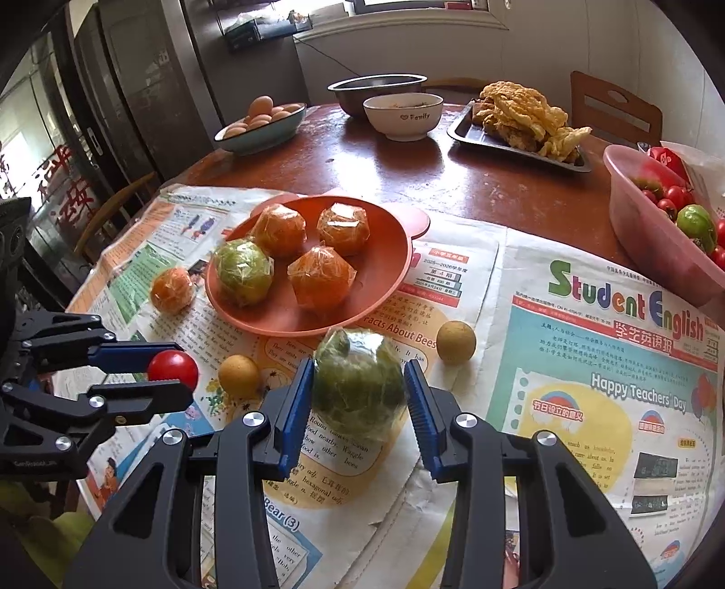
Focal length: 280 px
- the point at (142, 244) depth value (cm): 31
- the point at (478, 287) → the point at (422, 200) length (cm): 12
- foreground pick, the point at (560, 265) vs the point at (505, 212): point at (560, 265)
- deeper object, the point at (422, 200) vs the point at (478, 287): point at (422, 200)
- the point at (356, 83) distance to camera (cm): 46
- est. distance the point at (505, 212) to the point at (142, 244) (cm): 46
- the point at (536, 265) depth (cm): 17
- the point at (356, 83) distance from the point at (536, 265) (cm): 54
